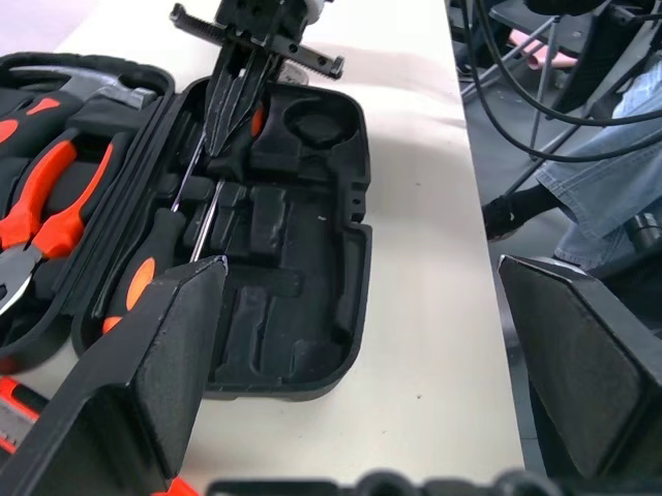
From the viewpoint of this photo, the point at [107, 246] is 8.5 in away.
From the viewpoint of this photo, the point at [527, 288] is 3.6 in away.
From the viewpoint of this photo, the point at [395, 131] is 13.1 in away.
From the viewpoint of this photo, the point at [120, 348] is 2.5 in away.
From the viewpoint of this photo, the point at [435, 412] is 8.2 in away.
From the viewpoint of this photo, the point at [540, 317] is 3.3 in away.
